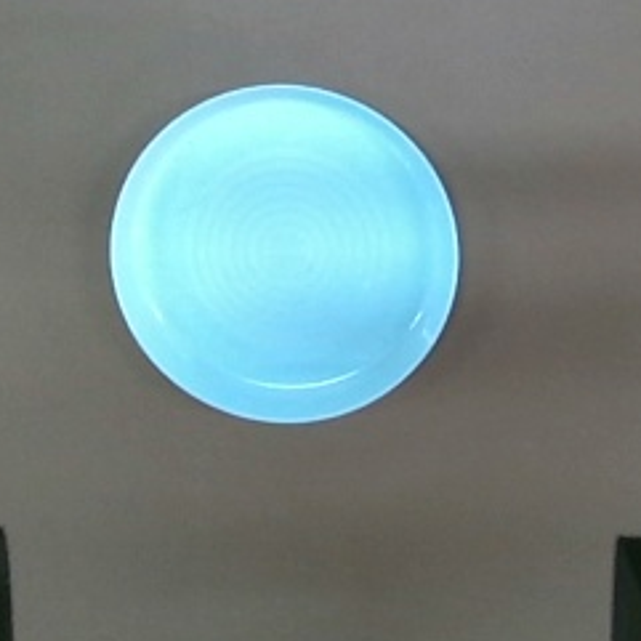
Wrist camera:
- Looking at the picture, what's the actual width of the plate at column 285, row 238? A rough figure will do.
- About 19 centimeters across.
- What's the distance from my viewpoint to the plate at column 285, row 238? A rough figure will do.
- The plate at column 285, row 238 sits about 56 centimeters away.
